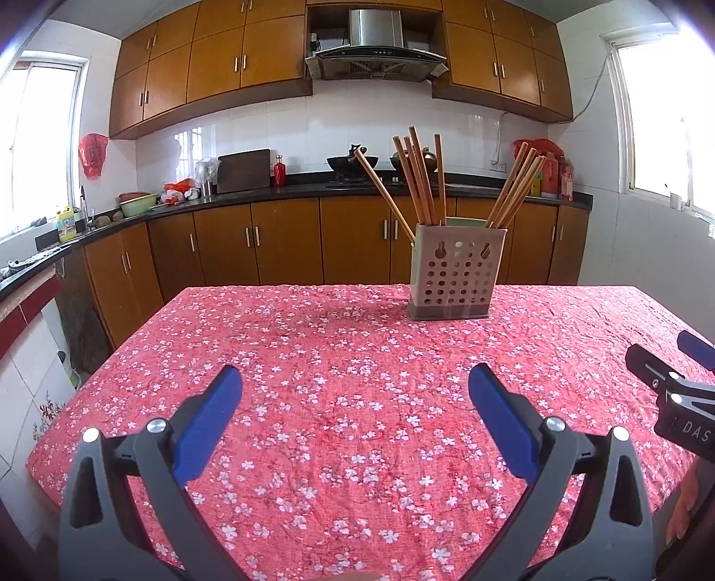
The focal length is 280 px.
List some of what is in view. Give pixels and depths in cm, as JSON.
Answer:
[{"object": "beige perforated utensil holder", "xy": [455, 274], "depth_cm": 37.4}, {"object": "black counter", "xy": [277, 190], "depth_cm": 149.6}, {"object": "red floral tablecloth", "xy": [349, 358], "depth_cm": 32.4}]

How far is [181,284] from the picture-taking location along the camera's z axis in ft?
5.034

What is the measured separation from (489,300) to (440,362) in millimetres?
152

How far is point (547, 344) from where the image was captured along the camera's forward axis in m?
0.322

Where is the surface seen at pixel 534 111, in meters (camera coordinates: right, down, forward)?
(1.376, -1.397, 1.445)

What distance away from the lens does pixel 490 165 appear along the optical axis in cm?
184.0

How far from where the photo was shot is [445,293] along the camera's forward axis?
0.386 meters

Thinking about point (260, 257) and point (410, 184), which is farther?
point (260, 257)

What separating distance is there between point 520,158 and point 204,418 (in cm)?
40.7

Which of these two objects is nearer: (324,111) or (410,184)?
(410,184)

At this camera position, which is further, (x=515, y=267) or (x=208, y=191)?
(x=208, y=191)

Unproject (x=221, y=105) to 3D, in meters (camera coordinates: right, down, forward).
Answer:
(-0.973, -1.341, 1.464)

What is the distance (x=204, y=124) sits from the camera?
1.615m

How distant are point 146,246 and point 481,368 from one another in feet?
6.271

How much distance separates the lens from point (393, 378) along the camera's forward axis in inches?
11.40

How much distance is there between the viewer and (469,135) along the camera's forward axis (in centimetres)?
174.9

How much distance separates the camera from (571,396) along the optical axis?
0.741ft

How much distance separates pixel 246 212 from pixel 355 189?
1.991ft
